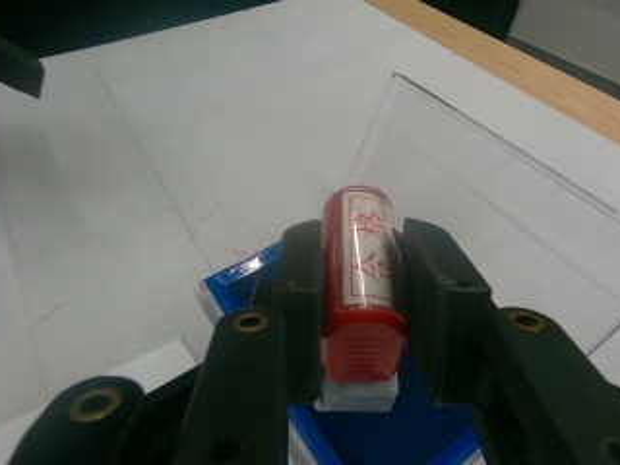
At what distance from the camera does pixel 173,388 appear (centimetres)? The range from the camera to pixel 173,388 is 6.8 cm.
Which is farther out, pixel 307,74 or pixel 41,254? Ranking pixel 307,74 and pixel 41,254 by depth, the farther comes out as pixel 307,74.
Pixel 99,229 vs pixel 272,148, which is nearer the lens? The nearer to the camera, of pixel 99,229 and pixel 272,148, is pixel 99,229.
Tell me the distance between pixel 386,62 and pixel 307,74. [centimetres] As the crow flies, pixel 386,62 to pixel 307,74 is 7.5 cm.
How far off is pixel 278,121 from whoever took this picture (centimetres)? Pixel 278,121 sits 32.7 cm from the camera.
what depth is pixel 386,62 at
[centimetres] Relative to the camera, pixel 386,62 sits at a depth of 38.1 cm.
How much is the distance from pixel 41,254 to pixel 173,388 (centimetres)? Measured in 3D, the distance from pixel 41,254 to pixel 173,388 is 22.1 cm.
